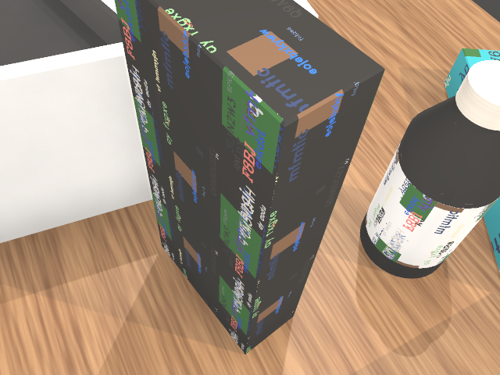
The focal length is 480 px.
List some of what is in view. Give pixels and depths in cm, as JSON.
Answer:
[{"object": "bottle", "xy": [438, 180], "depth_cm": 22.3}]

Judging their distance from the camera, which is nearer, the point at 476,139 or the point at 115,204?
the point at 476,139

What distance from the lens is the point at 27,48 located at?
15.33 inches

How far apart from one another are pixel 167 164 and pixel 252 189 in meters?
0.069

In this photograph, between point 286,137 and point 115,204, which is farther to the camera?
point 115,204

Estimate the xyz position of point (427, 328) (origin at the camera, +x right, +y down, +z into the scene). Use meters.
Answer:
(0.104, 0.082, 0.279)

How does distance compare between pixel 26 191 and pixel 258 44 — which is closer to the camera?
pixel 258 44

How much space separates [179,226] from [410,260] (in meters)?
0.137

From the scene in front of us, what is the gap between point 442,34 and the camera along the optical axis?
44.2 cm

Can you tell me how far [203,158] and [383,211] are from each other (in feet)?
0.462

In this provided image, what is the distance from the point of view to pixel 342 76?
0.405 ft

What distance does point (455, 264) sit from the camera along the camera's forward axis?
304 millimetres

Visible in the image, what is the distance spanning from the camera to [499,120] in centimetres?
20.0

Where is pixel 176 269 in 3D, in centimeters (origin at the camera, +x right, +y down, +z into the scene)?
(-4.4, 5.0, 29.1)

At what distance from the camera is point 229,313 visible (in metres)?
0.246

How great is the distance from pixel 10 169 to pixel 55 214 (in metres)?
0.050

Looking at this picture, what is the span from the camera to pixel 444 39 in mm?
438

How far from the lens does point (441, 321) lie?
28.2 cm
